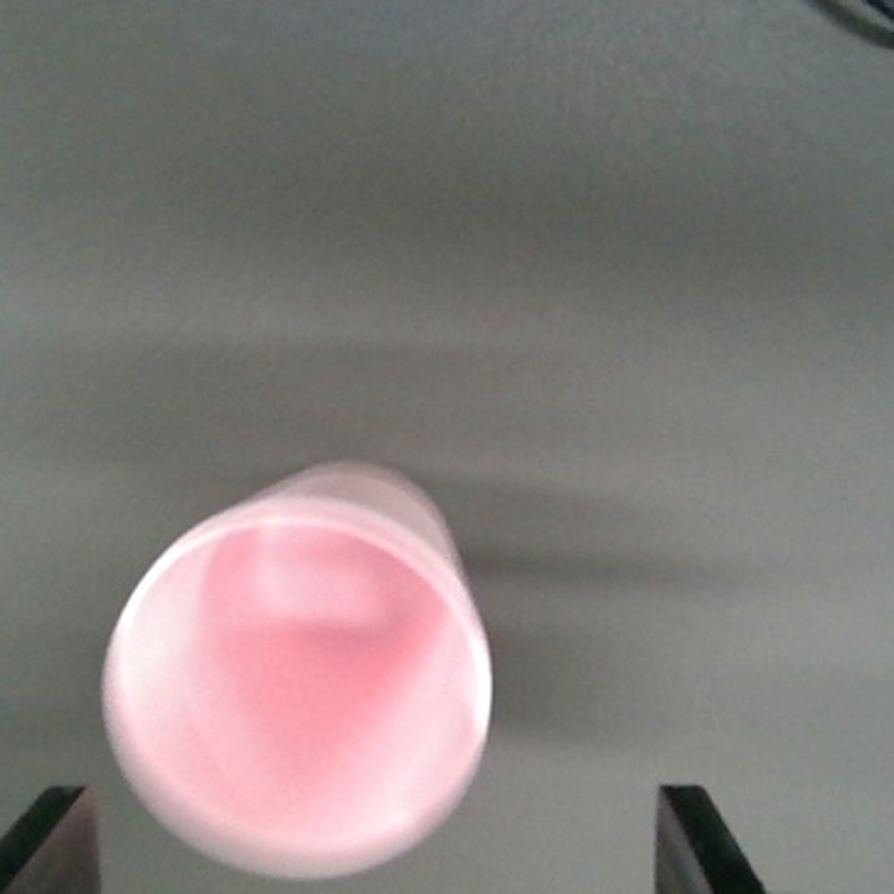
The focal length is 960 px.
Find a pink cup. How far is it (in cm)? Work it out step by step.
Pixel: (274, 774)
Opposite edges: (228, 510), (371, 866)
Span in pixels = √((371 - 228)² + (866 - 510)²) = 384 px
True span ≈ 8.4 cm
Distance = focal length × true span / span in pixels = 960 × 8.4 / 384 = 21.0 cm
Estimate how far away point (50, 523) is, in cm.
27.4
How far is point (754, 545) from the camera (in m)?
0.266
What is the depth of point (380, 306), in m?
0.257
